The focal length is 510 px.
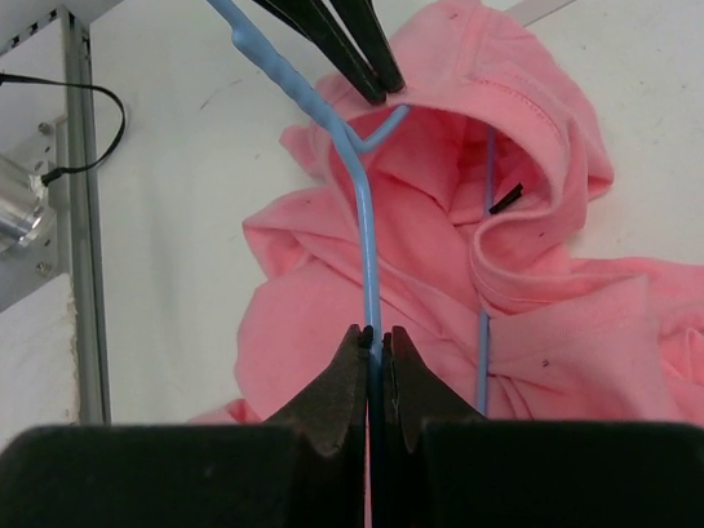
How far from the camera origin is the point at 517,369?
18.5cm

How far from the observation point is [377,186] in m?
0.239

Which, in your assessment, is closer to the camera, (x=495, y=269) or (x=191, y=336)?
(x=495, y=269)

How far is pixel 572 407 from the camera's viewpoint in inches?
6.73

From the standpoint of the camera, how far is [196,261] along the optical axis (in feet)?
1.167

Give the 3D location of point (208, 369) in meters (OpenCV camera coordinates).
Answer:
(-0.086, 0.064, 0.311)

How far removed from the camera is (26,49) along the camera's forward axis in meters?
0.619

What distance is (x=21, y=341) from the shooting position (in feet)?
1.262

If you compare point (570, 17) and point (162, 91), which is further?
point (162, 91)

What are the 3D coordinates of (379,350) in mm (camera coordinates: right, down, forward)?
(7, 21, 125)

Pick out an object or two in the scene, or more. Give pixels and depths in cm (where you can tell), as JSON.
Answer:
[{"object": "thin blue hanger", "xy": [366, 231]}, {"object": "metal rail", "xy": [72, 205], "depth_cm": 43.6}]

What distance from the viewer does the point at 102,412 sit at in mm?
332

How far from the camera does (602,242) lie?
0.241 metres

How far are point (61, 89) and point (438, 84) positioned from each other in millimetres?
496

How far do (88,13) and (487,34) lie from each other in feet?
2.203

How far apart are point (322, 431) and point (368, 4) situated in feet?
0.422

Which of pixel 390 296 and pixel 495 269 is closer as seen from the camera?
pixel 495 269

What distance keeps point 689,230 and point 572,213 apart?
2.54 inches
